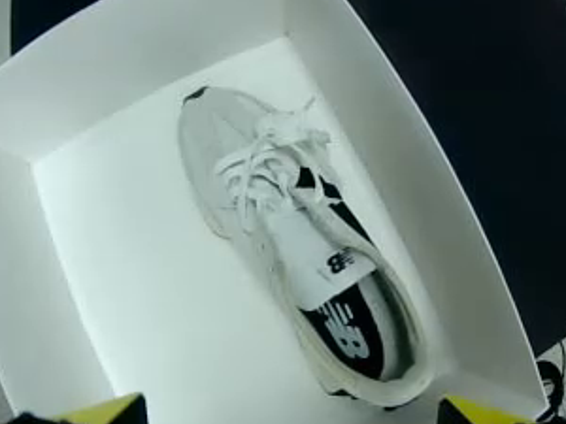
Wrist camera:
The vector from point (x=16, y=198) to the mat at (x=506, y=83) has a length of 51.1cm.
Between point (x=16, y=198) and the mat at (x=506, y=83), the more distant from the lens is the mat at (x=506, y=83).
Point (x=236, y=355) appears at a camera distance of 32.4cm.
